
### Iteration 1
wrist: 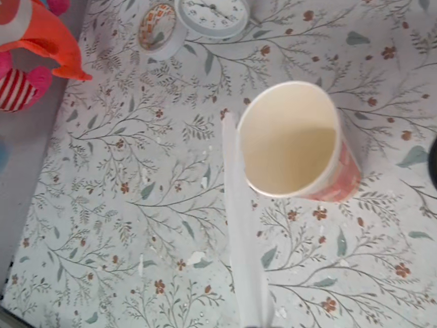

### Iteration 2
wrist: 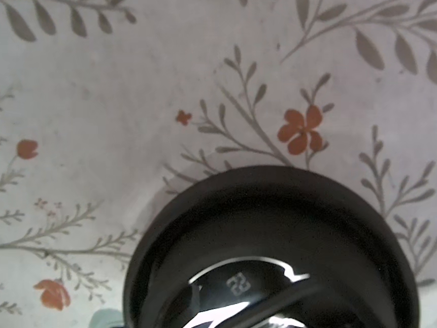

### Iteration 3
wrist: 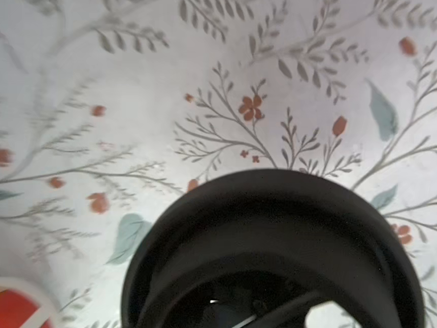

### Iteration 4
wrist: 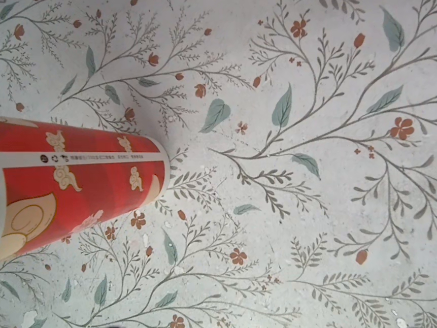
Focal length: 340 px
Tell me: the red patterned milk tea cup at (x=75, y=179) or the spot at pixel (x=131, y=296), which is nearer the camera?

The red patterned milk tea cup at (x=75, y=179)

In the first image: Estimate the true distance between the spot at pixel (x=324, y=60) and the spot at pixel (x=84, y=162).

45.9 centimeters

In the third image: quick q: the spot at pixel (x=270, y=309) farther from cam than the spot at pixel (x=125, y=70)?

No

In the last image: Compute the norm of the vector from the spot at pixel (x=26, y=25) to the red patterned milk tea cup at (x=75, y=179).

25.7 centimeters

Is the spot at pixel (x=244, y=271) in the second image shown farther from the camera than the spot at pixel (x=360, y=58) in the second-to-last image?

No

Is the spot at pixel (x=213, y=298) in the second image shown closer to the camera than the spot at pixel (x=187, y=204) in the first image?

Yes

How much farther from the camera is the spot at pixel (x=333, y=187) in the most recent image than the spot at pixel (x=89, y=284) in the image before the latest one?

4.6 centimeters

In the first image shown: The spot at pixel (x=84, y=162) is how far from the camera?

66.1 centimeters

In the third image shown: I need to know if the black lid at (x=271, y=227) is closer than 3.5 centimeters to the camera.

No

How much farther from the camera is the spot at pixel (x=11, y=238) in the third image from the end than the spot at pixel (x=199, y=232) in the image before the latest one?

3.1 centimeters

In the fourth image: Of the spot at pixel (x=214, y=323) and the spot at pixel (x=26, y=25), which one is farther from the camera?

The spot at pixel (x=26, y=25)

